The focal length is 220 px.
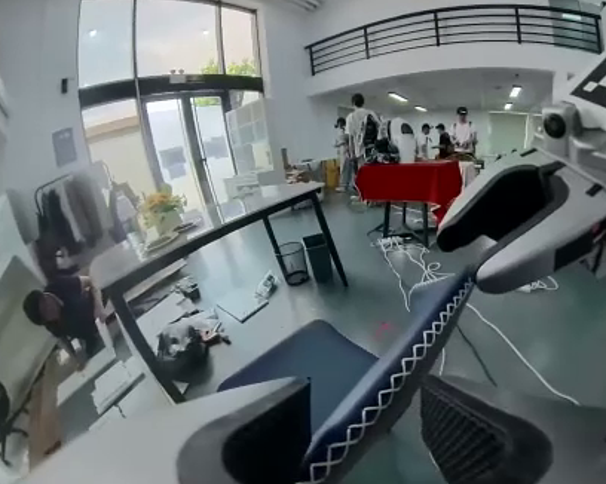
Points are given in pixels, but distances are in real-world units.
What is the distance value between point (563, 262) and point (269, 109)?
13.776 feet

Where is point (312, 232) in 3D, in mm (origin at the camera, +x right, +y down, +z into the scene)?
(123, -128, 2978)

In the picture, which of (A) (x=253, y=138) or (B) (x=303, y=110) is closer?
(A) (x=253, y=138)

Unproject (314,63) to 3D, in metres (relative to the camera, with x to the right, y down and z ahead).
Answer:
(0.027, -4.601, 5.113)

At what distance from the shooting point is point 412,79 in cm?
402.9

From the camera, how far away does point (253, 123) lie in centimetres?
376.4

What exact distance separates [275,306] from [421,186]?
1.437 meters

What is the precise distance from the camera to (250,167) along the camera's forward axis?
424.5 centimetres

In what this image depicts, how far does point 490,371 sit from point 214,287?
7.126 feet

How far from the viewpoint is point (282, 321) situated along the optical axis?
1422 mm

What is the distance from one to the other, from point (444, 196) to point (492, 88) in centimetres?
511.9

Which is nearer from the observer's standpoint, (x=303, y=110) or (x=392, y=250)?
(x=392, y=250)

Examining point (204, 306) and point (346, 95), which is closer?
point (204, 306)

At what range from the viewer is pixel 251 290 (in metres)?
1.860

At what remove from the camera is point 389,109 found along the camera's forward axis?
6.058 m

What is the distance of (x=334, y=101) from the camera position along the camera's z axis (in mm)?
6099

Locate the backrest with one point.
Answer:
(401, 352)

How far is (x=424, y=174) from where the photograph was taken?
5.024ft
